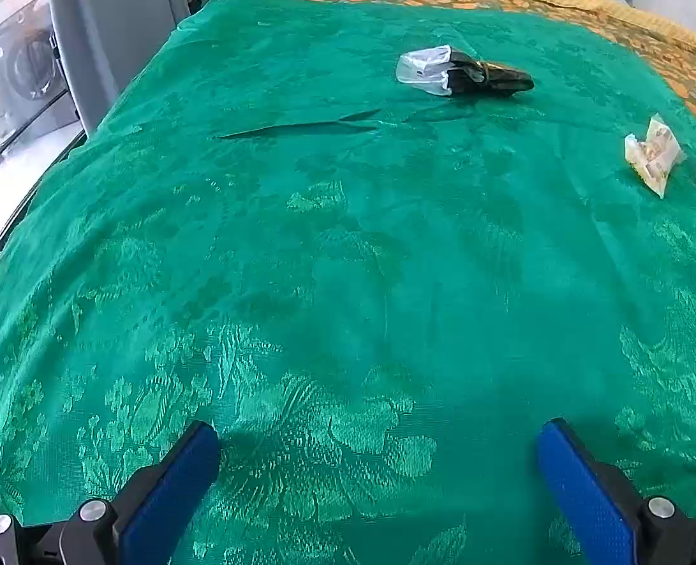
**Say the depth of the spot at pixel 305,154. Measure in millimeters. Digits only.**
206

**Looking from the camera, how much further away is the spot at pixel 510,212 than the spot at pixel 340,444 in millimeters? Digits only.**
64

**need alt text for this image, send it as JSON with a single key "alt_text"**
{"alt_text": "Gripper view over a green patterned cloth with a dark and clear plastic-looking item, a small crumpled whitish item and a thin dark strip near the far end"}

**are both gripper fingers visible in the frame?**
Yes, both are visible.

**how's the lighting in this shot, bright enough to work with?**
Yes, it's bright and fairly even, with a slight sheen on the fabric.

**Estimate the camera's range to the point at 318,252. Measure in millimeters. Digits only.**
157

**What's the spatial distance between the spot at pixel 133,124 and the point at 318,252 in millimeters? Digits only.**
228

